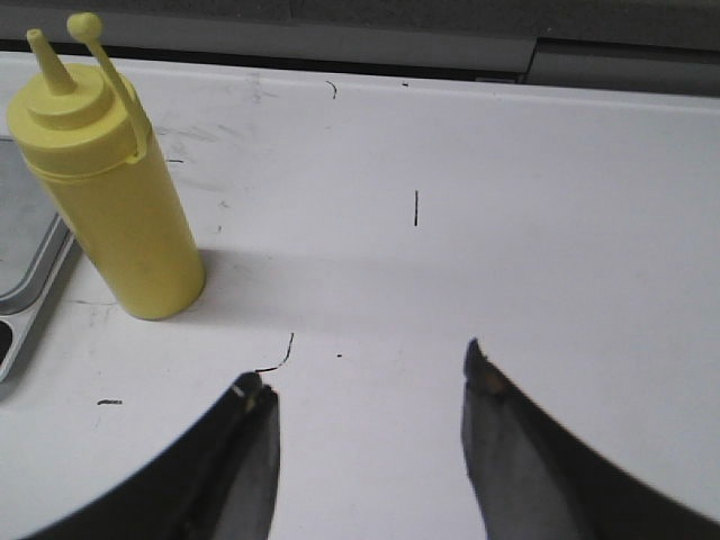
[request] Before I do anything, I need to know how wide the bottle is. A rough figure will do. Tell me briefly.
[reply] Somewhere near 6 cm.
